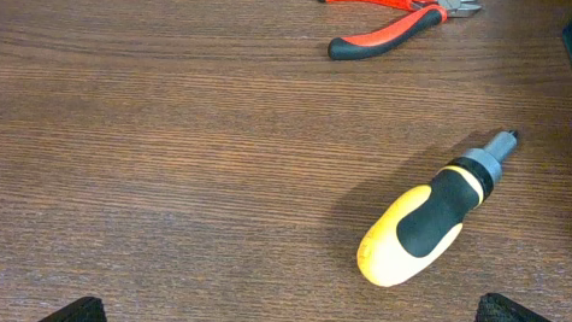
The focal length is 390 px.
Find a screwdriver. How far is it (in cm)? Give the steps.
Location: (414, 232)
Edges: (422, 185), (462, 226)
Size in the image = √((462 - 422)² + (226 - 185)²) = 57 px
Physical size ≈ 2.4 cm
Distance from the camera = focal length · physical size / size in the image = 390 · 2.4 / 57 = 16.4 cm
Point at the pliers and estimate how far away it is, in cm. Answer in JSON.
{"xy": [432, 9], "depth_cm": 25.2}
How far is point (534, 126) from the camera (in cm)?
22.2
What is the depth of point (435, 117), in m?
0.227
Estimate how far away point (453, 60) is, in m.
0.247
